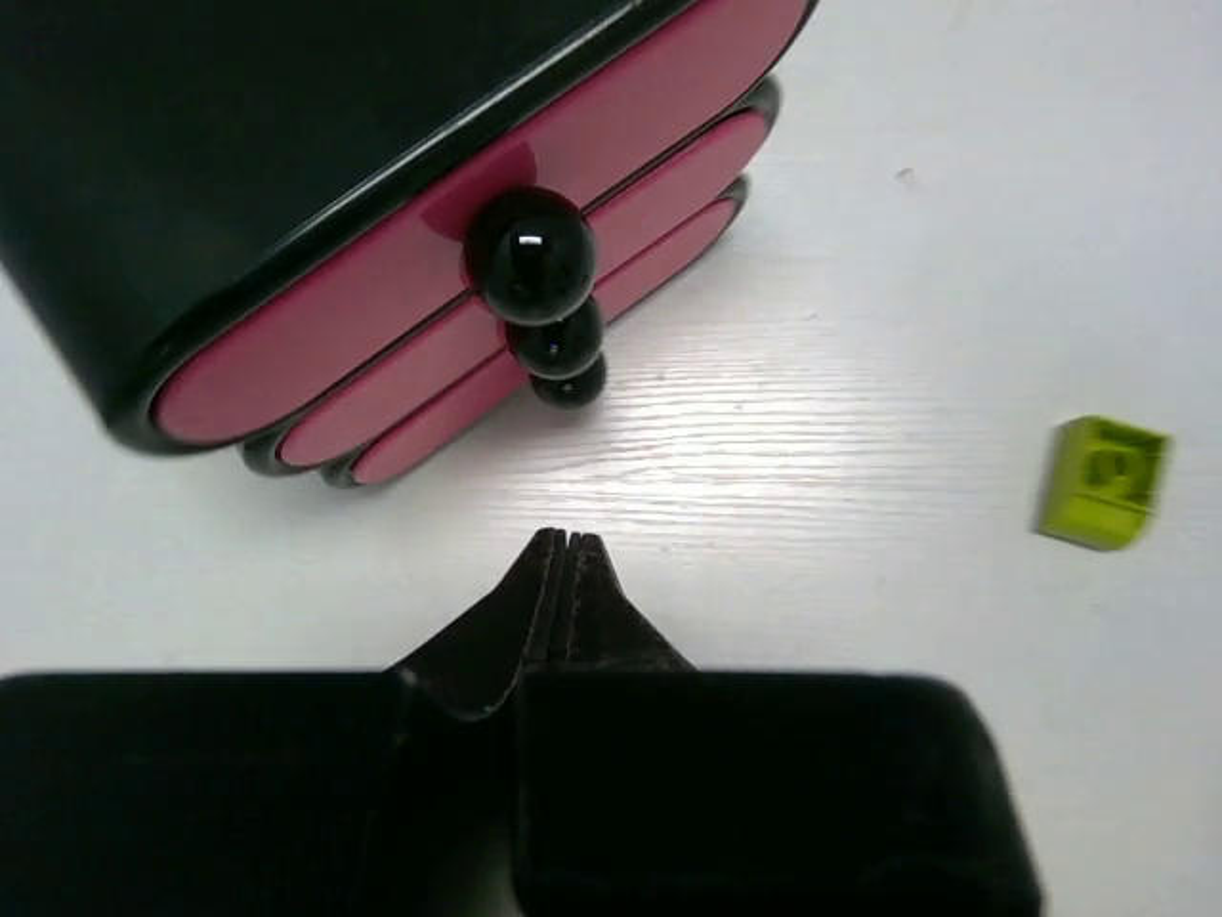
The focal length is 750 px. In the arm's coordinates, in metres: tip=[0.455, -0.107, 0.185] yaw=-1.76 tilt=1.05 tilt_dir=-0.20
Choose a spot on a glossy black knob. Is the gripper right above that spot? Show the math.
Glossy black knob: at (531, 256)
Where the gripper would land: (580, 570)
Gap right in the picture: about -0.009 m
Gap up in the picture: about 0.063 m
Picture right, in the arm's axes = (cos(yaw), sin(yaw)) = (cos(-1.76), sin(-1.76)) = (-0.188, -0.982)
Picture up, in the arm's axes = (-sin(yaw), cos(yaw)) = (0.982, -0.188)
Move = gap right * picture right + gap up * picture up = -0.009 * (-0.188, -0.982) + 0.063 * (0.982, -0.188) = (0.064, -0.003) m
New position = tip + move = (0.455, -0.107) + (0.064, -0.003) = (0.519, -0.110) m
Length of the move = sqrt(0.064^2 + (-0.003)^2) = 0.064 m
Lined up (within 0.02 m)? 0.064 >= 0.02, so no
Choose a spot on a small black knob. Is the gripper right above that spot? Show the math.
Small black knob: at (562, 348)
Where the gripper would land: (580, 570)
Gap right in the picture: about -0.004 m
Gap up in the picture: about 0.060 m
Picture right, in the arm's axes = (cos(yaw), sin(yaw)) = (cos(-1.76), sin(-1.76)) = (-0.188, -0.982)
Picture up, in the arm's axes = (-sin(yaw), cos(yaw)) = (0.982, -0.188)
Move = gap right * picture right + gap up * picture up = -0.004 * (-0.188, -0.982) + 0.060 * (0.982, -0.188) = (0.060, -0.007) m
New position = tip + move = (0.455, -0.107) + (0.060, -0.007) = (0.515, -0.114) m
Length of the move = sqrt(0.060^2 + (-0.007)^2) = 0.060 m
Lined up (within 0.02 m)? 0.060 >= 0.02, so no
